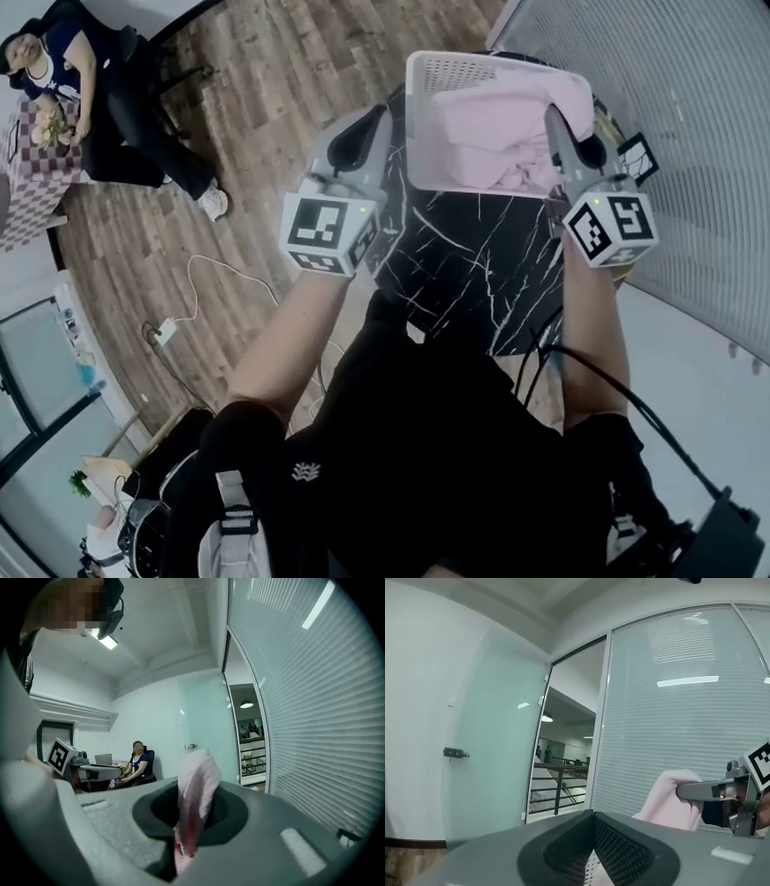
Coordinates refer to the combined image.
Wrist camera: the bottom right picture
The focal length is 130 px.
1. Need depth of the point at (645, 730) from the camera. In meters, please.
That's 0.736 meters.
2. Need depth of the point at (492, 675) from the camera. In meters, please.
That's 1.291 meters.
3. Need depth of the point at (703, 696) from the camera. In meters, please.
That's 0.544 meters.
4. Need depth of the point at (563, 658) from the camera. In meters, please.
That's 1.706 meters.
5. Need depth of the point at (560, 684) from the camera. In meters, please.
That's 2.232 meters.
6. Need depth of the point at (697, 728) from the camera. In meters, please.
That's 0.538 meters.
